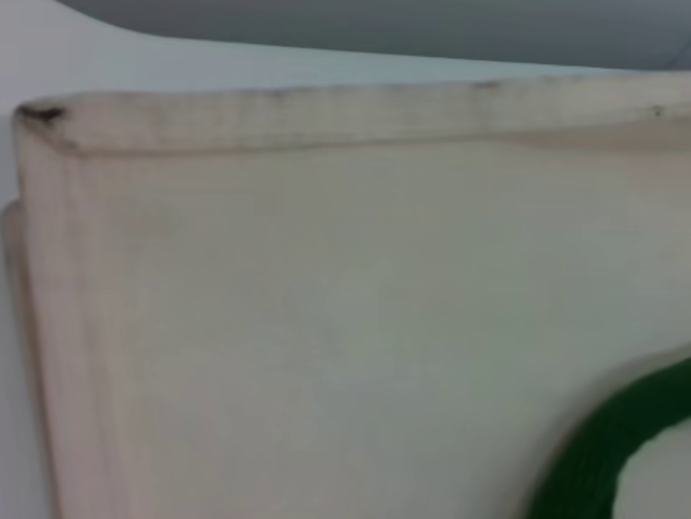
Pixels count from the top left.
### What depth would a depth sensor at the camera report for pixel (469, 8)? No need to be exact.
422 mm

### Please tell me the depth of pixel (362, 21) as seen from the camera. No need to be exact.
418 mm

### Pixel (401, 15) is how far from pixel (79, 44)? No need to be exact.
152 mm

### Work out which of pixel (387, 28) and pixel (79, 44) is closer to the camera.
pixel (79, 44)

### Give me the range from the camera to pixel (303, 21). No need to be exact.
411 mm

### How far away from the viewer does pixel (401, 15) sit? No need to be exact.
419 mm

